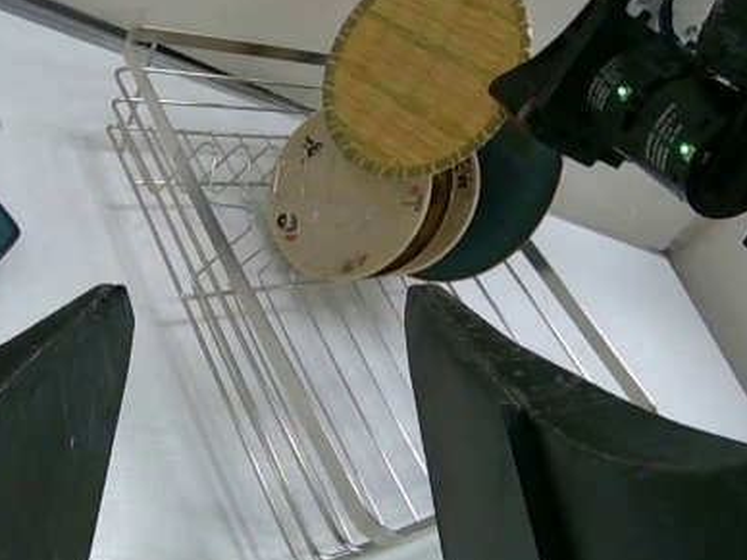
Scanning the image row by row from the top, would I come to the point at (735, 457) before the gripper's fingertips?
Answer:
no
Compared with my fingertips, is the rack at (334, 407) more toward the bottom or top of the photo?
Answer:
bottom
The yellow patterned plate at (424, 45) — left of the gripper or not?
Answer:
no
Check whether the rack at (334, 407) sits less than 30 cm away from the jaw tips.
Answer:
no
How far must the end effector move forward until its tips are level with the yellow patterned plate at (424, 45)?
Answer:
around 36.9 cm
